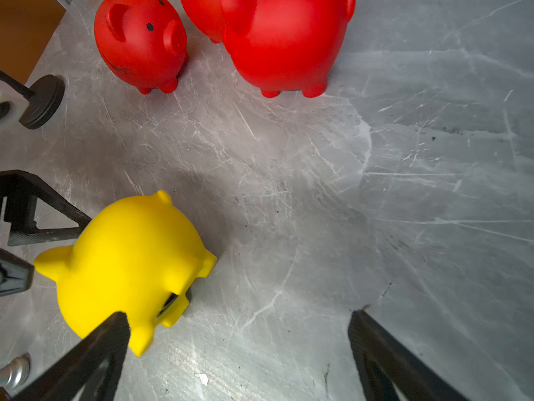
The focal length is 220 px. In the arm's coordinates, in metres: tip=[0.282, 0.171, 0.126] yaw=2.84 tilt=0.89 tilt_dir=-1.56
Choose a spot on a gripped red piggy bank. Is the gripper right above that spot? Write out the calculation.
Gripped red piggy bank: pixel (140, 32)
Where the gripper would land: (287, 306)
Offset right in the image ≈ -0.133 m
Offset up in the image ≈ 0.268 m
Image right, in the arm's axes = (cos(yaw), sin(yaw)) = (cos(2.84), sin(2.84)) = (-0.955, 0.297)
Image up, in the arm's axes = (-sin(yaw), cos(yaw)) = (-0.297, -0.955)
Move = offset right · image right + offset up · image up = -0.133 · (-0.955, 0.297) + 0.268 · (-0.297, -0.955) = (0.047, -0.295) m
New position = tip + move = (0.282, 0.171) + (0.047, -0.295) = (0.329, -0.124) m
Length of the move = √(0.047² + (-0.295)²) = 0.299 m
Lined up (within 0.02 m)? 0.299 ≥ 0.02, so no
